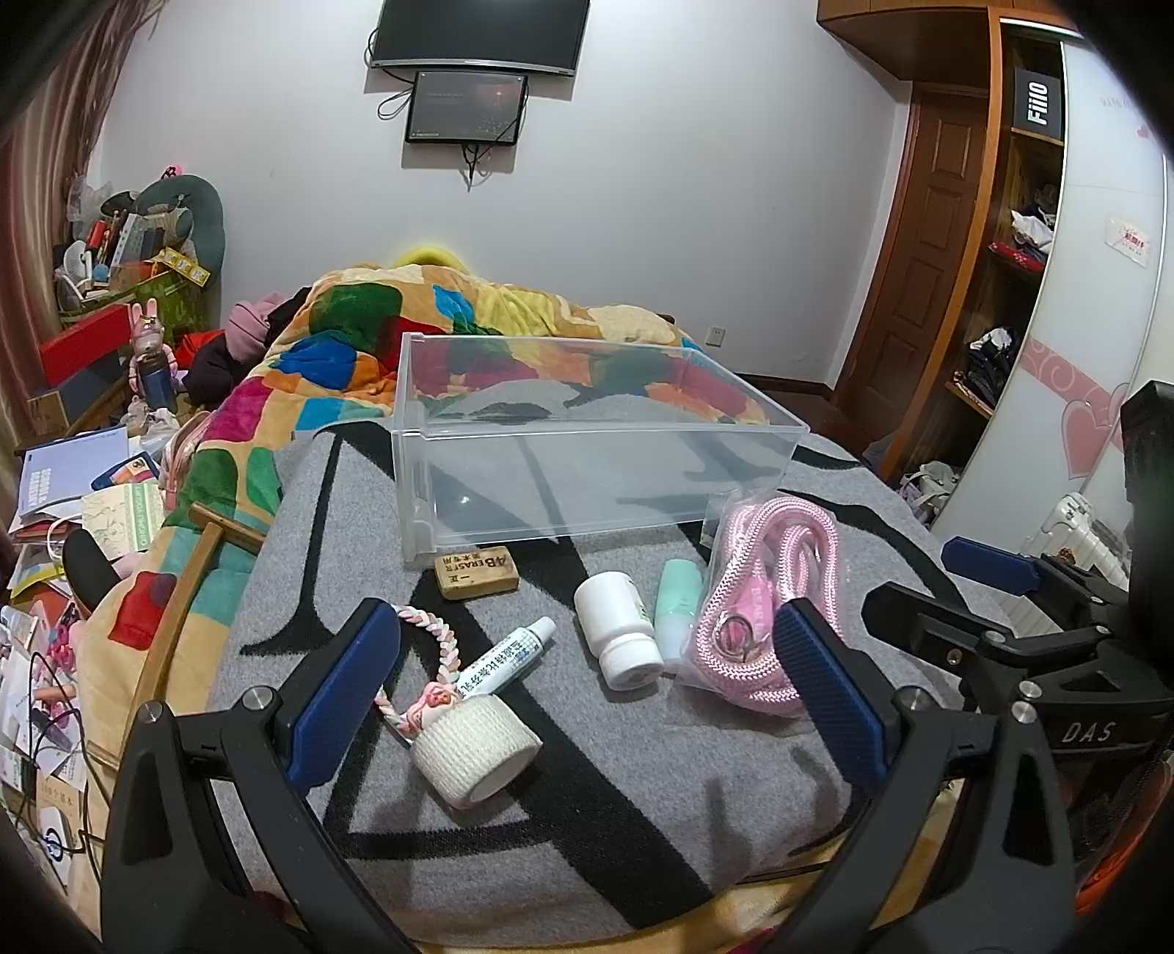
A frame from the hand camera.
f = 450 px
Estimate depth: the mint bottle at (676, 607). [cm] Approx. 20.8 centimeters.
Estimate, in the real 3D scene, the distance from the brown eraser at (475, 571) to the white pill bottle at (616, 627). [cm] Approx. 7.6 centimeters.
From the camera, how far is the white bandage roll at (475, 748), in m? Approx. 0.113 meters.
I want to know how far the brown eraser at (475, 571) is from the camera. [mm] Approx. 212 millimeters.
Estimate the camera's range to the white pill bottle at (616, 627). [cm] Approx. 17.9 centimeters.
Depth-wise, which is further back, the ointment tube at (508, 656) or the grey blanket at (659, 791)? The ointment tube.
